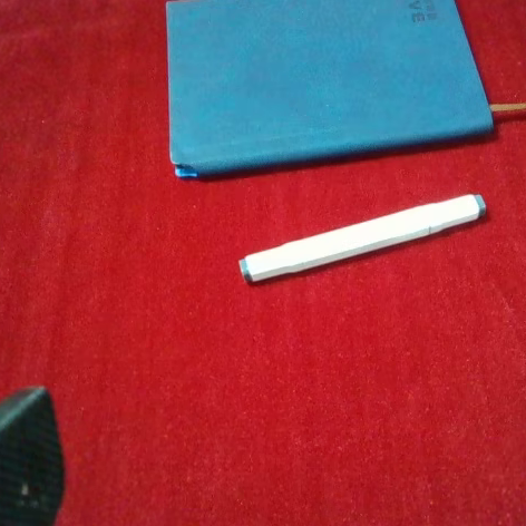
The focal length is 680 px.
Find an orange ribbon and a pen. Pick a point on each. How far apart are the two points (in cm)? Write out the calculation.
Orange ribbon: at (518, 106), depth ~ 44.6 cm
Pen: at (362, 237), depth ~ 40.2 cm
Difference in the image plane ~ 13.7 cm
Depth difference = 44.6 - 40.2 = 4.4 cm
Straight-line distance = sqrt(difference in the image plane**2 + depth difference**2) = sqrt(13.7**2 + 4.4**2) = 14.4 cm
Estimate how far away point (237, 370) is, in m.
0.375
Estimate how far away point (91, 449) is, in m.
0.358
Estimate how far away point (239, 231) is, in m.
0.423
